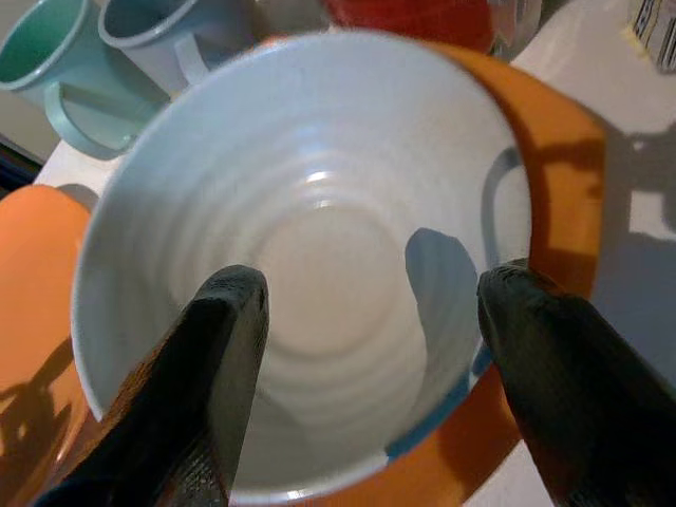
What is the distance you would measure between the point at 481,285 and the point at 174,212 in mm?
125

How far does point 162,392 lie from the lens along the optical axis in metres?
0.062

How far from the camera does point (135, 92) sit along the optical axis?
277mm

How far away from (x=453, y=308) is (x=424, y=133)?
58 millimetres

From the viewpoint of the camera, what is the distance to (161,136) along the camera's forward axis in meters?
0.166

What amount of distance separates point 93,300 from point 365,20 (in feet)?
0.497

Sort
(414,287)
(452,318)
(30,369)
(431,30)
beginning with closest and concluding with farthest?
(452,318)
(414,287)
(431,30)
(30,369)

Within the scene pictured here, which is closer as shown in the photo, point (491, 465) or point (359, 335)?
point (491, 465)

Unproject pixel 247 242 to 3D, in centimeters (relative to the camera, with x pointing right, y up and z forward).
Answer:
(-3.9, 0.3, 18.2)

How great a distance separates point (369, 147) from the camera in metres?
0.161

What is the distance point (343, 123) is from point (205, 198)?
64 mm

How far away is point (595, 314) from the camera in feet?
0.240

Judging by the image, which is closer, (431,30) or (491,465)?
(491,465)

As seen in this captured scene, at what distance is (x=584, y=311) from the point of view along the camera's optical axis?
0.073m

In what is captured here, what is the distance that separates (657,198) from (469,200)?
86mm

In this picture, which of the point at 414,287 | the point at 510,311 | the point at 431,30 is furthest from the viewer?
the point at 431,30

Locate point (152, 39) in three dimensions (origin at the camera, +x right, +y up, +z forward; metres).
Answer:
(-0.088, 0.098, 0.200)

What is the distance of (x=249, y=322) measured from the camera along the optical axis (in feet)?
0.286

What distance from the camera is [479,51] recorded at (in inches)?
7.45

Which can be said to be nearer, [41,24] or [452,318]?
[452,318]

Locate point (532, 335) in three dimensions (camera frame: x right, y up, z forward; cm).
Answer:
(3.4, -1.5, 7.6)

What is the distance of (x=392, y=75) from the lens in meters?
0.142

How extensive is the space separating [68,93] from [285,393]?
8.76 inches
